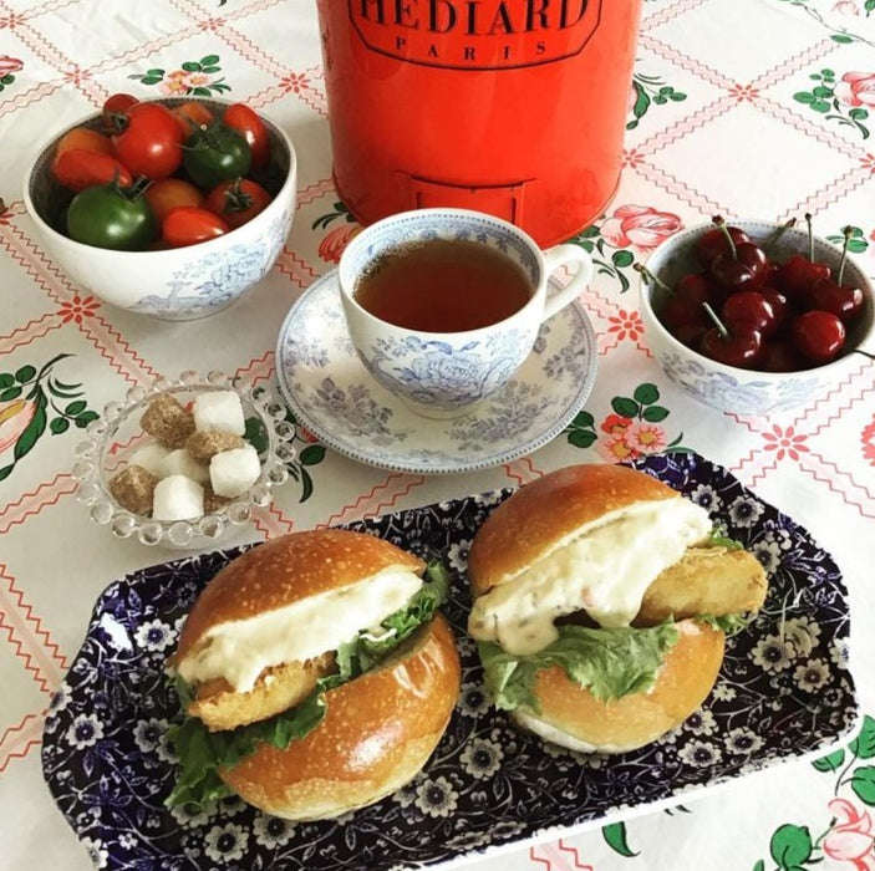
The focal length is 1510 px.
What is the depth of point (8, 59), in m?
0.915
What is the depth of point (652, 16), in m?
0.933
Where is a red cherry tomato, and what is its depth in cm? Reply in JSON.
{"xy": [88, 169], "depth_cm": 72.2}
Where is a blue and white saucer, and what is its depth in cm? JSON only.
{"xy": [413, 434], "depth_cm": 68.9}
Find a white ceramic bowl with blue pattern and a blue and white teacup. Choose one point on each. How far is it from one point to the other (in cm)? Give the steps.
White ceramic bowl with blue pattern: at (171, 266), depth ~ 69.1 cm
Blue and white teacup: at (466, 352), depth ~ 64.5 cm
Offset in the image plane ~ 14.1 cm
Depth offset = 69.1 - 64.5 = 4.6 cm
Straight-line distance = sqrt(offset in the image plane**2 + depth offset**2) = sqrt(14.1**2 + 4.6**2) = 14.8 cm
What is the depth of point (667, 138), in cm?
84.7
